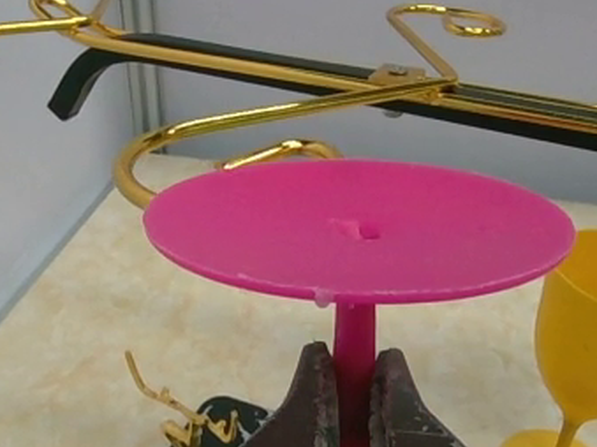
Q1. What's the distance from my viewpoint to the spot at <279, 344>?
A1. Approximately 0.542m

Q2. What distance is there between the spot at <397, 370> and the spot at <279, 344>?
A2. Approximately 0.424m

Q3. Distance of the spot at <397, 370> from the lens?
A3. Approximately 0.125m

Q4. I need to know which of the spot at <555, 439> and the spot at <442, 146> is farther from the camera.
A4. The spot at <442, 146>

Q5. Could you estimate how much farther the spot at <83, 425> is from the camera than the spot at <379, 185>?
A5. Approximately 0.324m

